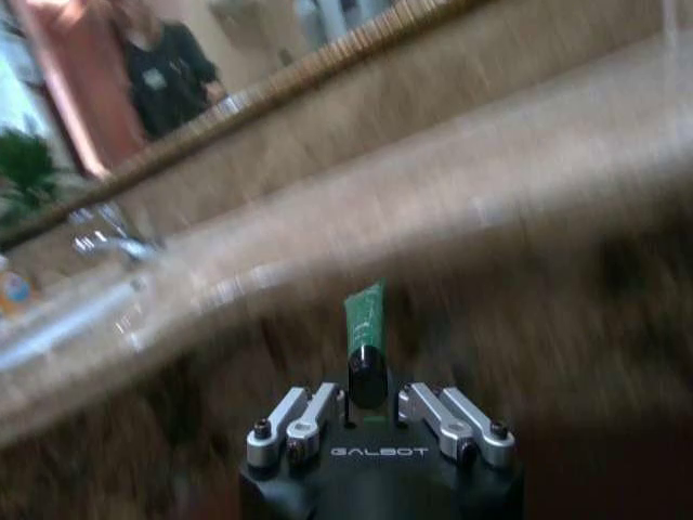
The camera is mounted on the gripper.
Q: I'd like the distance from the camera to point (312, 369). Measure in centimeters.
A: Approximately 47.0 cm.
